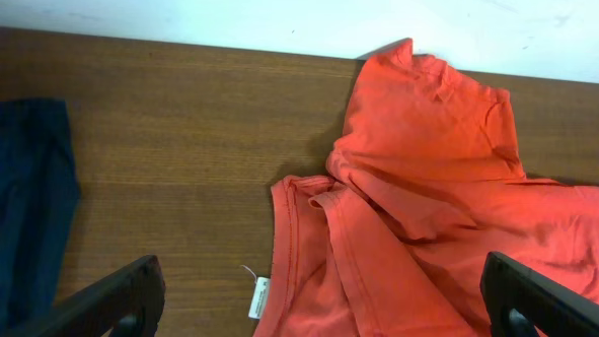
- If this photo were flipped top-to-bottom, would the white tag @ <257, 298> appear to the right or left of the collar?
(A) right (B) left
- (B)
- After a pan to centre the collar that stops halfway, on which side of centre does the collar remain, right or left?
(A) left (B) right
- (B)
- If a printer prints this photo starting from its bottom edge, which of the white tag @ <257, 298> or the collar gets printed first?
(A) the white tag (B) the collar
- (A)
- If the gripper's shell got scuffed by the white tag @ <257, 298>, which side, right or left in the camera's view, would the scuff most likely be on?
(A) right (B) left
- (B)
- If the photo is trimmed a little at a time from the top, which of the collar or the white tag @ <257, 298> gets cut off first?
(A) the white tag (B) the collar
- (B)
